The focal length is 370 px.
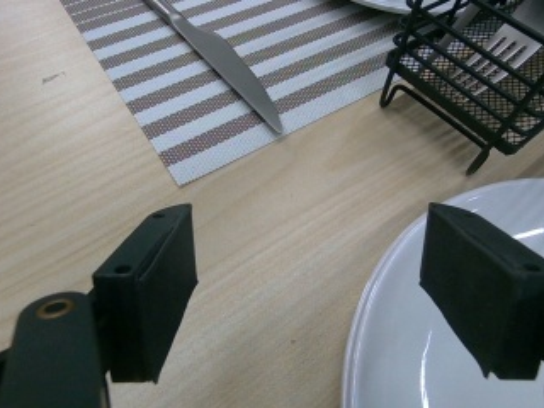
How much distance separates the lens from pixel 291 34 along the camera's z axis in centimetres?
25.3

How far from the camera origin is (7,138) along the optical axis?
0.20 metres

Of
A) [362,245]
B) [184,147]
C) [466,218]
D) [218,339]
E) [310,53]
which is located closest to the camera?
[466,218]

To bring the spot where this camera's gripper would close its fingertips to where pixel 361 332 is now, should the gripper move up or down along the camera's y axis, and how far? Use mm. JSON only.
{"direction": "down", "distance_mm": 37}

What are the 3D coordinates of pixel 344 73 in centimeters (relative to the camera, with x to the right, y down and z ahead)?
(4.6, -8.2, 23.3)

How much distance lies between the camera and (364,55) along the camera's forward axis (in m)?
0.24

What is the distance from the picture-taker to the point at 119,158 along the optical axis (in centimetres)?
19.4

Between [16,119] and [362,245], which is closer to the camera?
[362,245]

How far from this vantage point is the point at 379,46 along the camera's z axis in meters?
0.25

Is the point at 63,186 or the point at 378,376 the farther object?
the point at 63,186

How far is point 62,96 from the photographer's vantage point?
0.22 meters

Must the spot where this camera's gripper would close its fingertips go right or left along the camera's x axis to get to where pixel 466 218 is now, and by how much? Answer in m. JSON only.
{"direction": "right", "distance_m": 0.036}

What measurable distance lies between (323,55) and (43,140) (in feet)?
0.57

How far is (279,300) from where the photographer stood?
6.14 inches

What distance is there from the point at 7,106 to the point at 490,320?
25.4 cm

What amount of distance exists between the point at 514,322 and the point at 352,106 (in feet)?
0.56

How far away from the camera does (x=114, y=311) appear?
0.222 ft

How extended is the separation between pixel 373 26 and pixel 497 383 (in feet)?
0.76

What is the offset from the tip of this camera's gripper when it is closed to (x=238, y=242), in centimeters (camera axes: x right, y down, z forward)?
(-2.8, 1.0, 5.7)

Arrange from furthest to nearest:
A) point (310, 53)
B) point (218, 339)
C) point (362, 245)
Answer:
point (310, 53)
point (362, 245)
point (218, 339)

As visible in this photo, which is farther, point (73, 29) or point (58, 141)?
point (73, 29)

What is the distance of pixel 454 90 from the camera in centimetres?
19.3

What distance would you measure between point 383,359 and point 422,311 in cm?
2.8

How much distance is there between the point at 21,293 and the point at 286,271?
11.2 cm

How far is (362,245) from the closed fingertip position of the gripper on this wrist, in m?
0.07

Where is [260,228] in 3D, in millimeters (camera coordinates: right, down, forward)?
(-5, 12, 174)

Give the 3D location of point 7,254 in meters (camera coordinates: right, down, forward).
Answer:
(-0.117, 0.022, 0.166)
